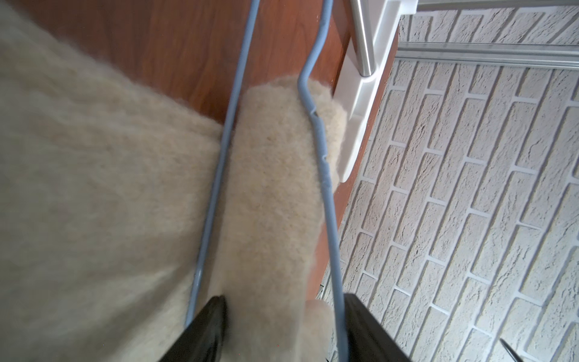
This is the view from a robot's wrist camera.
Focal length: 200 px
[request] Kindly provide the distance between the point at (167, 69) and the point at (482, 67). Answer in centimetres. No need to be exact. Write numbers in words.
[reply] Seventy-four centimetres.
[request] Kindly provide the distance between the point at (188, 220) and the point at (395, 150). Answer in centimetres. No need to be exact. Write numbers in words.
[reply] Sixty-three centimetres.
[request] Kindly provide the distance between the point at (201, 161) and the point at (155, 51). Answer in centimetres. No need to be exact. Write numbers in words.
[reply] Four centimetres.
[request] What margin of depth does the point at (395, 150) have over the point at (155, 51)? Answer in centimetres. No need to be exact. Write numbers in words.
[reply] Fifty-two centimetres.
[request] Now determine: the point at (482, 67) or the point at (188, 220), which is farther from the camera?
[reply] The point at (482, 67).
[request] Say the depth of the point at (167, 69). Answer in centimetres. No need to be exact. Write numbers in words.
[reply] Eight centimetres.
